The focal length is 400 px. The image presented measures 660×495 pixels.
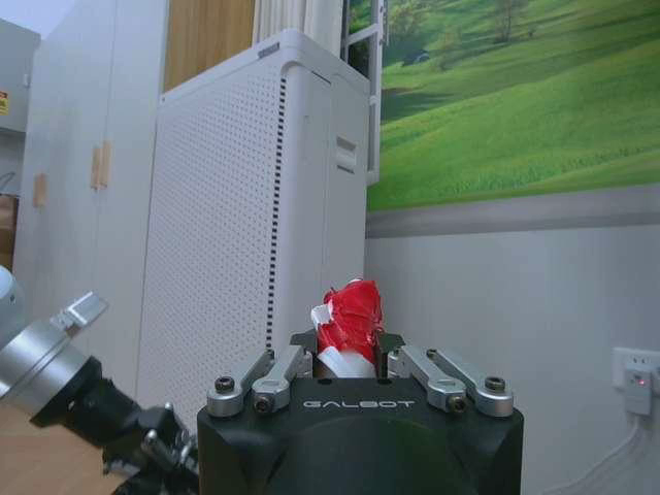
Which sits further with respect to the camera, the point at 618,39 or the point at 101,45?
the point at 101,45

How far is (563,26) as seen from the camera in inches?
37.15

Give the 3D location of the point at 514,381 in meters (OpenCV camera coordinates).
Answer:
(0.447, 0.310, 0.948)

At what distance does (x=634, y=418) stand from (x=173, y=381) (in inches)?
39.22

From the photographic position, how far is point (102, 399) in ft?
1.181

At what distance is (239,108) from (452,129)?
0.585 meters

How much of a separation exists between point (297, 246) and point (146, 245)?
1.941ft

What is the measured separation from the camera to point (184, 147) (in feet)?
3.361

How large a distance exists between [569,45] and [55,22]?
3146 mm

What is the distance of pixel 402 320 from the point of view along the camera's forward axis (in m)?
1.164

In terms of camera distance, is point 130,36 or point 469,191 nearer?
point 469,191

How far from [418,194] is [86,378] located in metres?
0.976

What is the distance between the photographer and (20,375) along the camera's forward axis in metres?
0.333

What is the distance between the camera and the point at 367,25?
1338mm

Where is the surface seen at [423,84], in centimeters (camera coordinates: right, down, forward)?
(28.9, -48.9, 118.0)

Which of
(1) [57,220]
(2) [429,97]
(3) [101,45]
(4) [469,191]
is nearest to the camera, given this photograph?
(4) [469,191]

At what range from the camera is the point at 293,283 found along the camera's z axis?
0.780m

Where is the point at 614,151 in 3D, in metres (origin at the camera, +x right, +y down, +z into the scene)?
(0.621, -0.213, 0.858)

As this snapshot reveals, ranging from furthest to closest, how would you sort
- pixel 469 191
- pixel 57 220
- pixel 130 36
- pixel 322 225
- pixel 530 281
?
pixel 57 220
pixel 130 36
pixel 469 191
pixel 530 281
pixel 322 225

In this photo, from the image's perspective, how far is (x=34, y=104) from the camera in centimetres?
217.1

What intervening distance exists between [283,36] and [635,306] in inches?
35.51

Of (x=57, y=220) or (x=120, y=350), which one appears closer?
(x=120, y=350)

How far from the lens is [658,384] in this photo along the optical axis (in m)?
0.766
